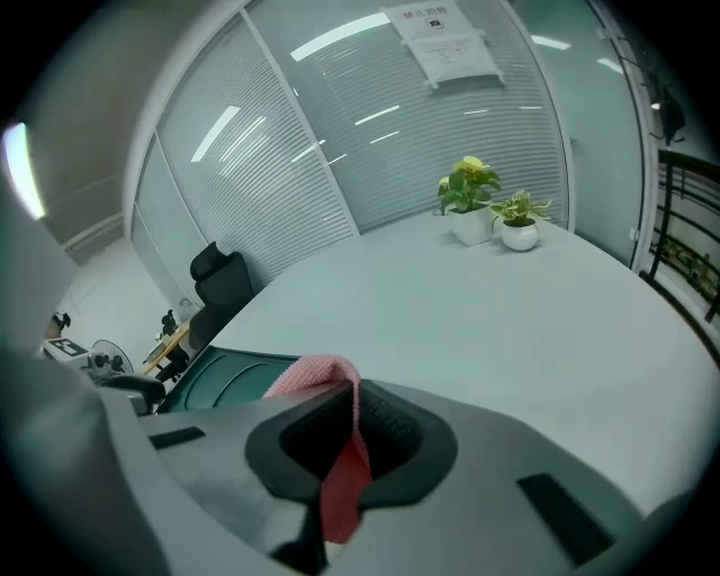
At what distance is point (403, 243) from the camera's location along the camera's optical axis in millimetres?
443

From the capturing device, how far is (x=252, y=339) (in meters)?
0.349

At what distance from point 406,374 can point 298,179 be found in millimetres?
877

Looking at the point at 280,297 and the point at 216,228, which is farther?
the point at 216,228

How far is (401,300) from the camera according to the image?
24.5cm

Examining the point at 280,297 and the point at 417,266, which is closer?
the point at 417,266

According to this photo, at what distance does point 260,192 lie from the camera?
742 millimetres

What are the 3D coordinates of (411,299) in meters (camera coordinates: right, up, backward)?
(0.072, -0.011, -0.237)

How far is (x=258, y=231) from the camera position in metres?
0.876

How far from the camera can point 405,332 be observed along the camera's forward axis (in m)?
0.193

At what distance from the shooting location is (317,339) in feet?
0.822

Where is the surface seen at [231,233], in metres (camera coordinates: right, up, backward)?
(-0.842, 0.382, -0.913)

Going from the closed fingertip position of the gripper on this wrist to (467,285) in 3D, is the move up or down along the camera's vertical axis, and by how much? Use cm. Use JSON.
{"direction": "up", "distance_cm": 6.3}

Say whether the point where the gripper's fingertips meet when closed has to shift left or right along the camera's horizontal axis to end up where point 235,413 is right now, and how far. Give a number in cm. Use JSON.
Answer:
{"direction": "left", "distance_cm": 4.6}

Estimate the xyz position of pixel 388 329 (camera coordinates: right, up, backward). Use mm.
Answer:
(35, -46, -208)

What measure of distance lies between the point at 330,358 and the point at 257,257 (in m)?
1.123

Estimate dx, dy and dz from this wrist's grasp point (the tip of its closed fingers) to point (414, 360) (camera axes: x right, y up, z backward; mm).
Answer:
(60, -15, -50)

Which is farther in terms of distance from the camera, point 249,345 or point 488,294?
point 249,345

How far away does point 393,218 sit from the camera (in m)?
0.721

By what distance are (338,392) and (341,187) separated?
0.798 m

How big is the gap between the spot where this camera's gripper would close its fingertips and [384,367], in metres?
0.071

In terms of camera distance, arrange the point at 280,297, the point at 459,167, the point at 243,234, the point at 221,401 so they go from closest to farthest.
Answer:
the point at 221,401
the point at 459,167
the point at 280,297
the point at 243,234

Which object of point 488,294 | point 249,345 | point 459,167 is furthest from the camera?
point 249,345

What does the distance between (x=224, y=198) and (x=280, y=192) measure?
423 mm

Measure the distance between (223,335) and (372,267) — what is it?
53.8cm

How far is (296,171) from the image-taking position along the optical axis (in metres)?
0.664

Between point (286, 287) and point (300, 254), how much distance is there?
403 mm
